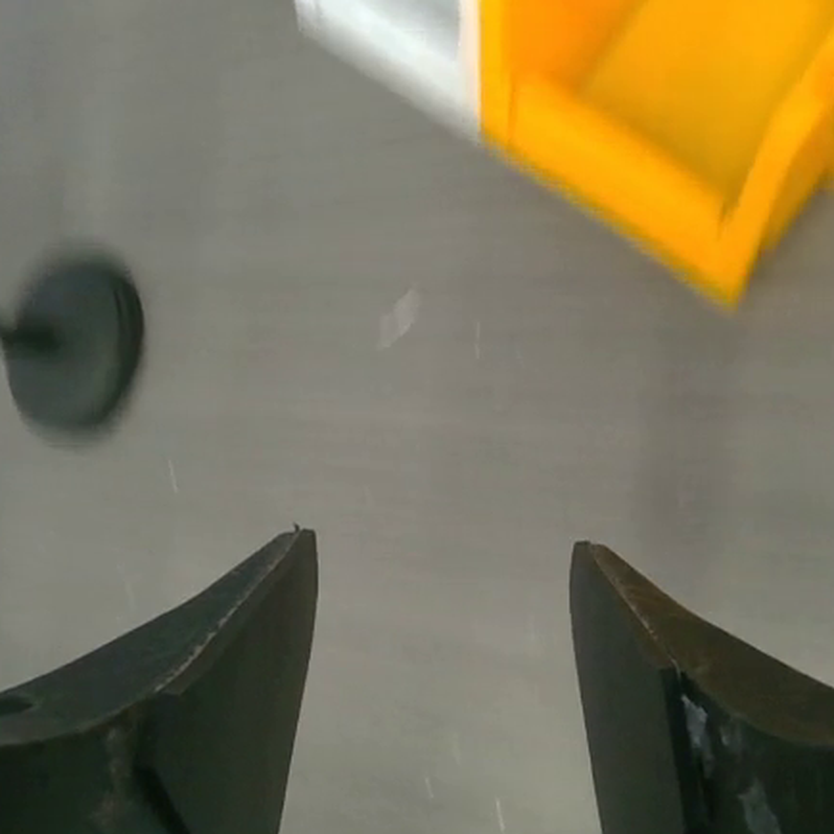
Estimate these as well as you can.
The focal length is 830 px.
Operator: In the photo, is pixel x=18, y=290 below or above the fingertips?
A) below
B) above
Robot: B) above
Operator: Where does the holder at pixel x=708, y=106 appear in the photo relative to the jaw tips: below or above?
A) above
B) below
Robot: A) above
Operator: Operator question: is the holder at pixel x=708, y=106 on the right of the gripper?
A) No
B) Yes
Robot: B) Yes
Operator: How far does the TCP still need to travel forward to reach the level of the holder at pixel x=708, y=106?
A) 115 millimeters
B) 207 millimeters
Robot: B) 207 millimeters
